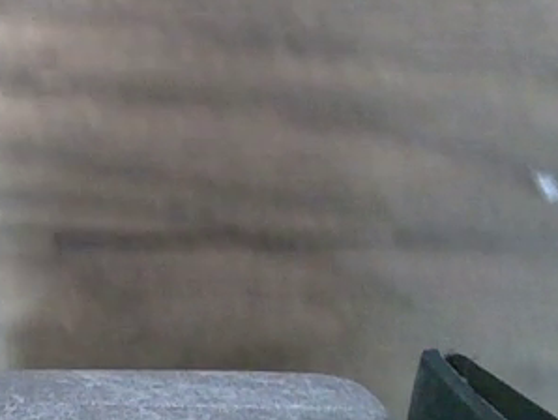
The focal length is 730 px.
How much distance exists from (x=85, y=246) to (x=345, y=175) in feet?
0.15

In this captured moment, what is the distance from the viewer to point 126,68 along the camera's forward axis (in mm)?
121

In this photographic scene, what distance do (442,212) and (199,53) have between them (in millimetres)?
49

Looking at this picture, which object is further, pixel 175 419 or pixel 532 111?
pixel 532 111

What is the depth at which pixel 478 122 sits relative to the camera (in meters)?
0.13

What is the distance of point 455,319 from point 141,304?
0.05 m

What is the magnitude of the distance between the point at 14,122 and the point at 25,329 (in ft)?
0.12

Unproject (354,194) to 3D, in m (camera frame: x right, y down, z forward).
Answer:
(0.012, -0.003, 0.127)

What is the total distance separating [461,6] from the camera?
0.13 meters

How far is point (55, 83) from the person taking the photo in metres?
0.12

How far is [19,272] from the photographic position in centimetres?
12.1

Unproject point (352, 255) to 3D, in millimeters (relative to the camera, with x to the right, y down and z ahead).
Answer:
(12, 7, 127)

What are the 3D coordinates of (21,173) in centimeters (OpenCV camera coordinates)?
(-4.4, -0.6, 12.0)

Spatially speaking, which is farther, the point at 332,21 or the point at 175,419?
the point at 332,21

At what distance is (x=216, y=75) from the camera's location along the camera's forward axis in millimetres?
123

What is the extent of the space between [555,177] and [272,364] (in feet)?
0.18

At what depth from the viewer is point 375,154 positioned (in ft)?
0.42

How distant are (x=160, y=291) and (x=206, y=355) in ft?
0.04

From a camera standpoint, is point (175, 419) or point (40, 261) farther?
point (40, 261)

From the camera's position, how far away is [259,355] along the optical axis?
0.416ft

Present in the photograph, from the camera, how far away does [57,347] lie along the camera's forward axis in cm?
12.3
